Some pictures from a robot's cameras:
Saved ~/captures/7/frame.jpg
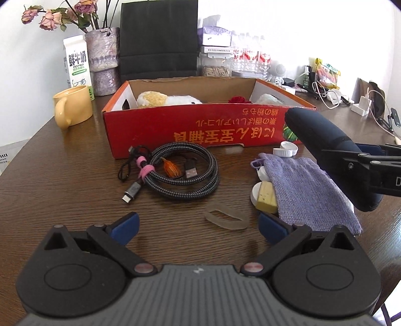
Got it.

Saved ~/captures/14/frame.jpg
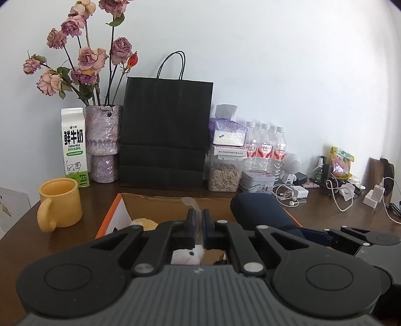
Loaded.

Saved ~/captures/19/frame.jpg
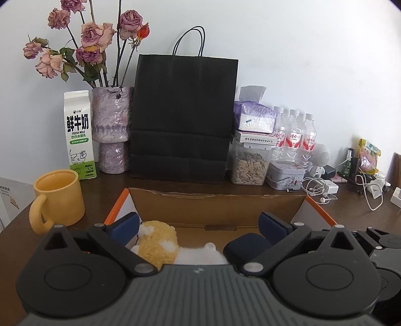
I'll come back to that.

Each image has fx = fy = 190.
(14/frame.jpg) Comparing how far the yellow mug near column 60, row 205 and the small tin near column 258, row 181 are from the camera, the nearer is the yellow mug.
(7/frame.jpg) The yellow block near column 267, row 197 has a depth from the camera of 16.8 centimetres.
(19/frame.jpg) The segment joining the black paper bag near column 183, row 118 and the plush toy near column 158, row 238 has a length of 31.7 centimetres.
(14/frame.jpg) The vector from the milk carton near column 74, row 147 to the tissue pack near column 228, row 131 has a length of 44.1 centimetres.
